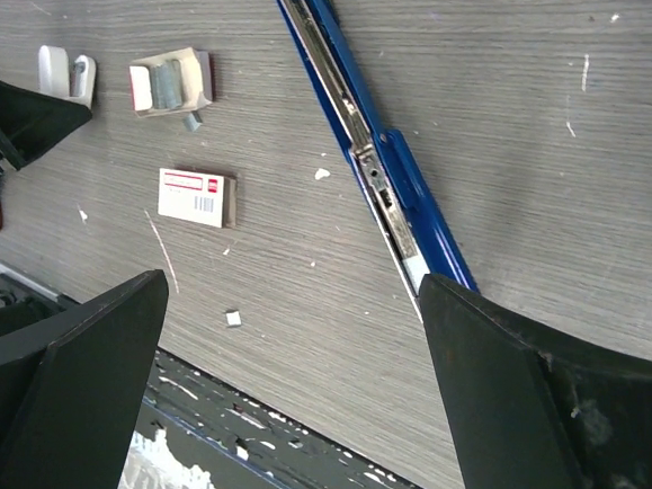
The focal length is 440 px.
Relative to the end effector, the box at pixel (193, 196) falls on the left.
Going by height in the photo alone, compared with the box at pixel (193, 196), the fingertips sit lower.
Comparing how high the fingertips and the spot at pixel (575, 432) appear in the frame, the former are higher.
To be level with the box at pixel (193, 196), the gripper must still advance 15.3 cm.
